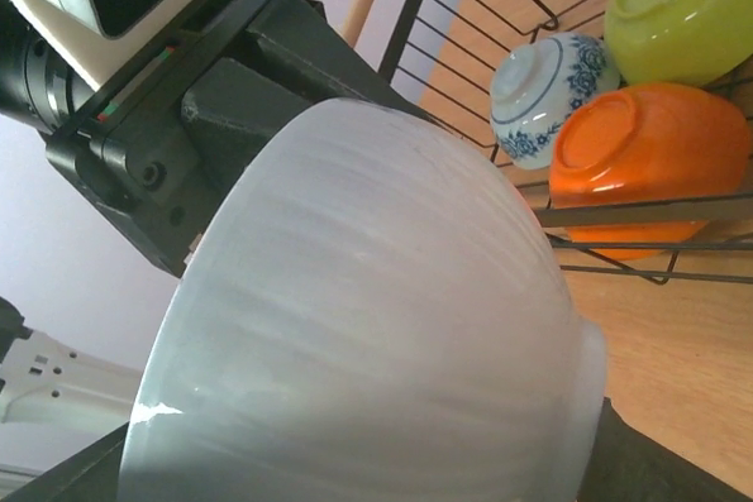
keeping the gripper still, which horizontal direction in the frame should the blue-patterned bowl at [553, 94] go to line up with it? left
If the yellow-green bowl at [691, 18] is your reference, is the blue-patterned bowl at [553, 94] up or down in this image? down
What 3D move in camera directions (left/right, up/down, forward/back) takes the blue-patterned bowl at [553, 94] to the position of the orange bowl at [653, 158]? 1.3 cm to the right, 7.1 cm down, 10.6 cm back
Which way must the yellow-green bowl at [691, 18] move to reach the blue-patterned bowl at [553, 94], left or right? left
